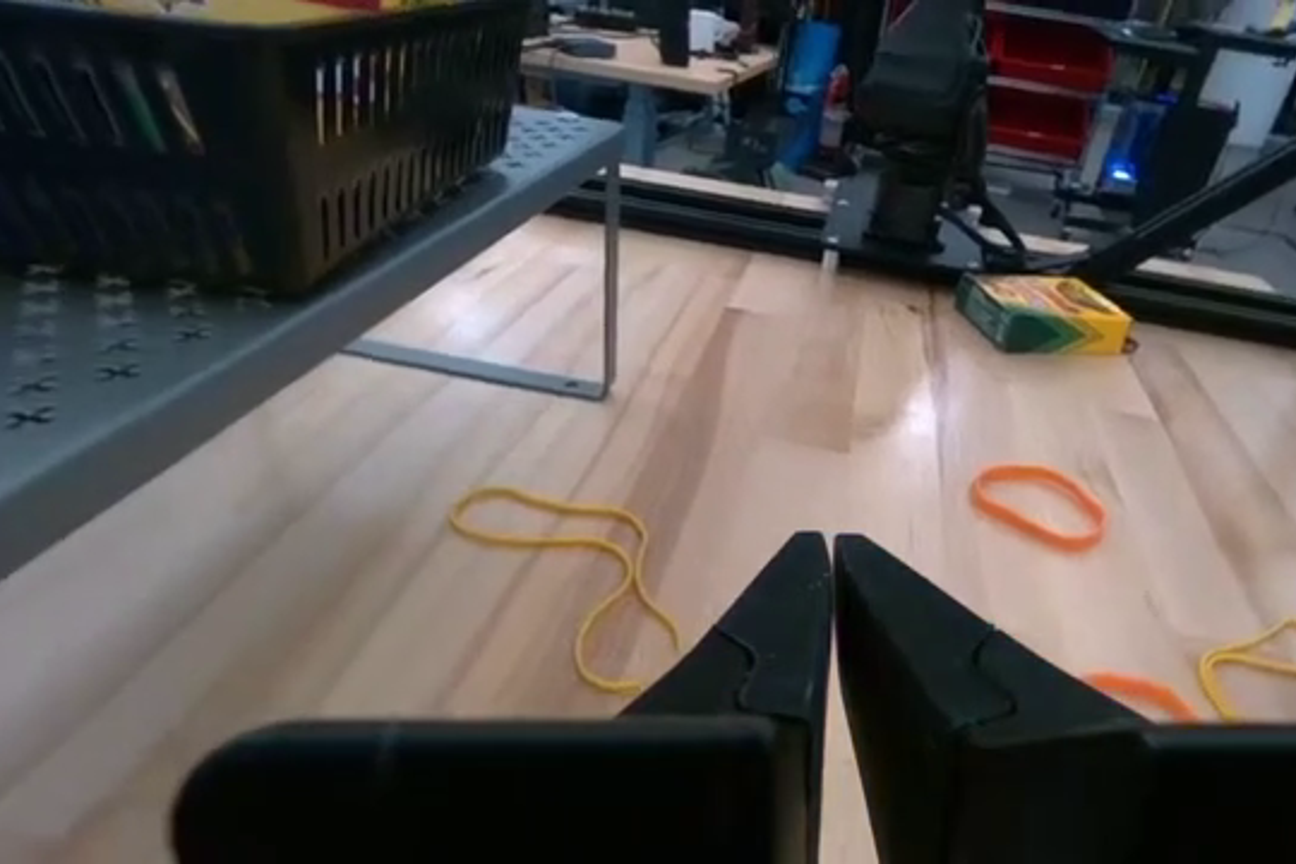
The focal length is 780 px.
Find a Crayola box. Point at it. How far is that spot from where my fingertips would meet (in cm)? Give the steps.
Where the fingertips would meet: pixel (834, 575), depth ≈ 11.0 cm
Crayola box: pixel (1040, 313), depth ≈ 51.6 cm
Ahead = object depth − fingertip depth = 51.6 − 11.0 = 40.6 cm
Right of the fingertips ≈ 17.5 cm
Down from the fingertips ≈ -10.3 cm
Total distance = √(ahead² + right² + down²) = √(40.6² + 17.5² + (-10.3)²) = 45.4 cm
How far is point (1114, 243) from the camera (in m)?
0.583
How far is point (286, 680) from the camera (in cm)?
24.2
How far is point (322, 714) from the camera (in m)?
0.234
